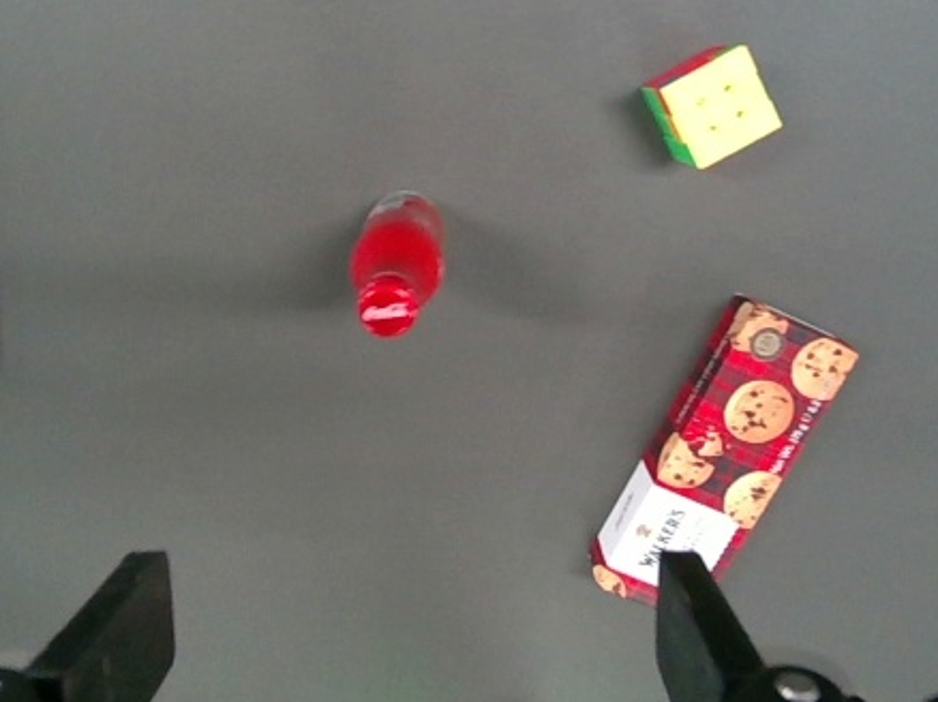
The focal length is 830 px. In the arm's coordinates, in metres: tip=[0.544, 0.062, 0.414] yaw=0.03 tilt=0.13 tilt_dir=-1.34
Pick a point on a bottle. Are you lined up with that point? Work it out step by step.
Bottle: pixel (397, 255)
Where the gripper would land: (427, 216)
Offset right in the image ≈ -0.015 m
Offset up in the image ≈ -0.007 m
Image right, in the arm's axes = (cos(yaw), sin(yaw)) = (cos(0.03), sin(0.03)) = (1.000, 0.030)
Image up, in the arm's axes = (-sin(yaw), cos(yaw)) = (-0.030, 1.000)
Move = offset right × image right + offset up × image up = -0.015 × (1.000, 0.030) + (-0.007) × (-0.030, 1.000) = (-0.015, -0.007) m
Goal = tip + move = (0.544, 0.062) + (-0.015, -0.007) = (0.529, 0.055) m
Length of the move = √((-0.015)² + (-0.007)²) = 0.017 m
Lined up (within 0.02 m)? 0.017 < 0.02, so yes
